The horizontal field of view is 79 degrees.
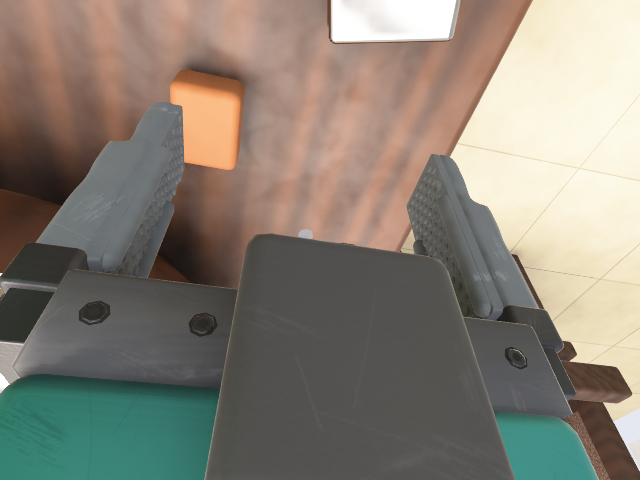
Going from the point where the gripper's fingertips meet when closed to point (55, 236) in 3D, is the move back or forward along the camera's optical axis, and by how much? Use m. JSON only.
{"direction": "back", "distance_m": 0.069}

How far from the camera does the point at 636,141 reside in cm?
113.8

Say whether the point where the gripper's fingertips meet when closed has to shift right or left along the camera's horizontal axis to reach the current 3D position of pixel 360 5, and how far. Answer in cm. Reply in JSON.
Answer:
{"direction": "right", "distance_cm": 2.7}

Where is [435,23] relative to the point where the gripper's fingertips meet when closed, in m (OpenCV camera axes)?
(0.068, -0.085, 0.054)

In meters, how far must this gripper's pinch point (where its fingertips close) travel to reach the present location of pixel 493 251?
0.078

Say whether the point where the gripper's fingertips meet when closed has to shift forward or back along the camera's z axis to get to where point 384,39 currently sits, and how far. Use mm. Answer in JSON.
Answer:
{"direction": "forward", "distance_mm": 59}

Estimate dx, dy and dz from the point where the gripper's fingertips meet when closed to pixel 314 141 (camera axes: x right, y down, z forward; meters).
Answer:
(0.001, -0.044, 0.143)

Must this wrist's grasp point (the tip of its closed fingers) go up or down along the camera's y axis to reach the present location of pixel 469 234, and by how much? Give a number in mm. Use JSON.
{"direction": "down", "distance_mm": 30}

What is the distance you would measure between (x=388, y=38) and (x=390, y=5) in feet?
0.053

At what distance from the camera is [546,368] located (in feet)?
0.253

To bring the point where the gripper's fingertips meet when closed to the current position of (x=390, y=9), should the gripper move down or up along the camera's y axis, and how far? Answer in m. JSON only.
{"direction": "up", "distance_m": 0.090}

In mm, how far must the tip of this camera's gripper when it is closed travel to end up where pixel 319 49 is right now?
133

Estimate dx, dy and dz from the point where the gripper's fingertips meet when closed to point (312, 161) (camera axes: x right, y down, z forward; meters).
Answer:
(-0.001, -0.031, 0.155)

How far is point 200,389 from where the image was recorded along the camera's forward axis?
60 millimetres

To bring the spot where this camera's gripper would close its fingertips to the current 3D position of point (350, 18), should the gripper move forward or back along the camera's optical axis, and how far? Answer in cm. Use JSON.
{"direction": "forward", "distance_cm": 5.2}

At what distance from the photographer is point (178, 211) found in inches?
13.61

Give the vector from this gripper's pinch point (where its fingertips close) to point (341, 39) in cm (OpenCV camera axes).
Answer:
(1.7, -7.9, 5.9)

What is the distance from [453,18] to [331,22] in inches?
2.57

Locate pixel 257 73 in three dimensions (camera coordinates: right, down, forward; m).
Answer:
(-0.042, -0.112, 0.261)

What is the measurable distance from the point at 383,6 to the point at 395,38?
1.8 cm
